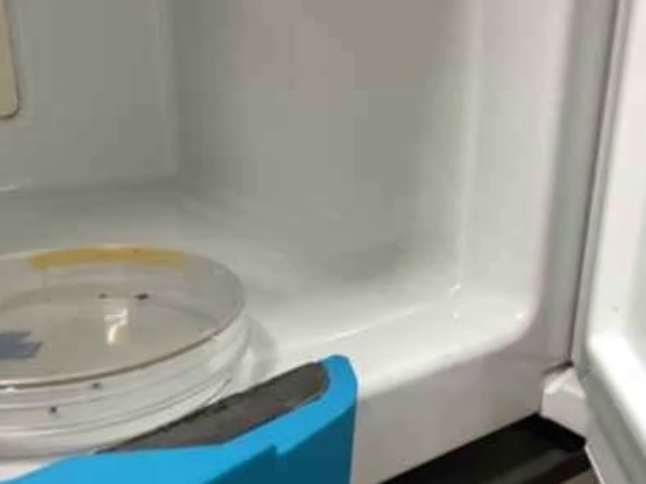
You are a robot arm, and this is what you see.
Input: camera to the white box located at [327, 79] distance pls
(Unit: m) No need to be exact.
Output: 0.29 m
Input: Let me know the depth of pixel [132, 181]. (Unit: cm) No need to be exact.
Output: 40 cm
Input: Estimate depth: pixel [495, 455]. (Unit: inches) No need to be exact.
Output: 9 in
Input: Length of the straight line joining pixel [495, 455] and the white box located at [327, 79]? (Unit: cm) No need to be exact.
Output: 15 cm
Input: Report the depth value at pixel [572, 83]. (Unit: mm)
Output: 198 mm
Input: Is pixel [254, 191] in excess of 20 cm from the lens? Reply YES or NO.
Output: YES
